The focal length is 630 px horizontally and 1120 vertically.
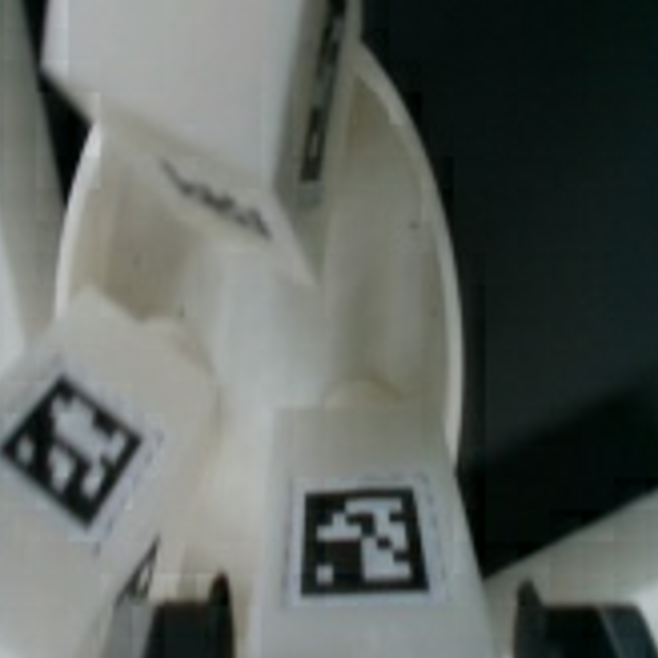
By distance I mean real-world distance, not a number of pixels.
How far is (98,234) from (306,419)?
7.6 cm

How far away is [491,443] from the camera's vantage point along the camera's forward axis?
0.568 feet

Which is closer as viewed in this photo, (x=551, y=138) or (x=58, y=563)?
(x=58, y=563)

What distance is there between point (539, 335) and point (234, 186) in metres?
0.102

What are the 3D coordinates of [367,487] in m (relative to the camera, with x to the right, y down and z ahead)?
(0.006, 0.015, 0.106)

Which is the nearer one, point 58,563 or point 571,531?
point 58,563

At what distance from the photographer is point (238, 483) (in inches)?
6.86

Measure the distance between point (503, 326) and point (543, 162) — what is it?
26 mm

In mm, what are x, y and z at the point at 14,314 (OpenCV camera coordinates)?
(-79, -2, 161)

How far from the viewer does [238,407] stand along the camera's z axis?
0.173 m

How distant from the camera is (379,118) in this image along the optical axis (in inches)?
6.20

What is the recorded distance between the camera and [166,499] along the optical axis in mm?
131

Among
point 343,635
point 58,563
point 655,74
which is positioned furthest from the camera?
point 655,74

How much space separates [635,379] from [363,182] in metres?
0.077

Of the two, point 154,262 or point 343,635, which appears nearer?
point 343,635

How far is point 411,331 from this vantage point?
162mm

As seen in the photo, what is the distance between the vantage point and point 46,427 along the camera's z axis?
0.413 feet

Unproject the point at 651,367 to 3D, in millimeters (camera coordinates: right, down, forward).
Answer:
(84, 6, 165)

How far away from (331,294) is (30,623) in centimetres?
8.6

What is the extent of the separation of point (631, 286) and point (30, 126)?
16.4 cm

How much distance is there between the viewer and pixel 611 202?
16.3 centimetres

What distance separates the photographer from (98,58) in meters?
0.087

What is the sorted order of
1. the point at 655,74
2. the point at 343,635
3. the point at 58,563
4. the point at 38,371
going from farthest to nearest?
the point at 655,74 > the point at 38,371 > the point at 58,563 > the point at 343,635
